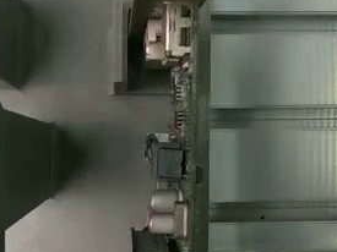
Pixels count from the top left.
depth from camera for the spot at x=226, y=45
(Unit: cm) Leave out the unit.
Answer:
20.7
What's the range from the camera to the spot at x=336, y=218? (Unit: cm) Leave out the unit.
Answer:
20.9
Camera-to-spot at x=68, y=96 range? (Unit: cm) Leave out the unit.
Answer:
19.7
If I'm looking through this camera, how far away is the spot at x=151, y=185? (Unit: cm) Leave out the unit.
Answer:
19.9
Estimate how far the spot at x=68, y=96 lies from the spot at x=226, y=45 in the physical scene. (Unit: cm) Leave out the unit.
Answer:
6.9
Find the depth of the spot at x=271, y=224. (Unit: cm) Leave out the unit.
Answer:
20.7
i need the depth for the spot at x=321, y=126
(Unit: cm) Leave out the unit.
Answer:
20.9
